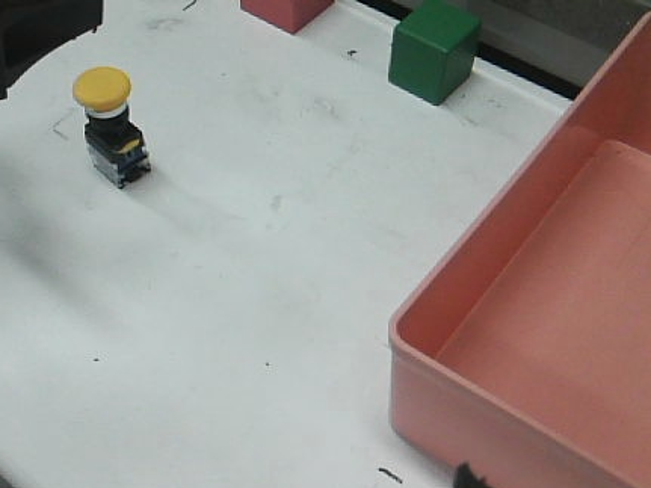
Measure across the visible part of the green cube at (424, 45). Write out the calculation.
Physical span ≈ 6.7 cm
Edges: (394, 30), (470, 68)
Apparent span = √((470 - 394)² + (68 - 30)²) = 85 px
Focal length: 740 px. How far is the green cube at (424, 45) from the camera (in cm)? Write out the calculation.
Depth = focal length × physical span / apparent span = 740 × 6.7 / 85 = 58.3 cm
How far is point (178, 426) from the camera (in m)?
0.438
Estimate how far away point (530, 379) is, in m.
0.447
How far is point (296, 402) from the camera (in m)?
0.446
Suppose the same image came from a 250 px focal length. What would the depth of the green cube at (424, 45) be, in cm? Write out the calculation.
Depth = focal length × physical span / apparent span = 250 × 6.7 / 85 = 19.7 cm
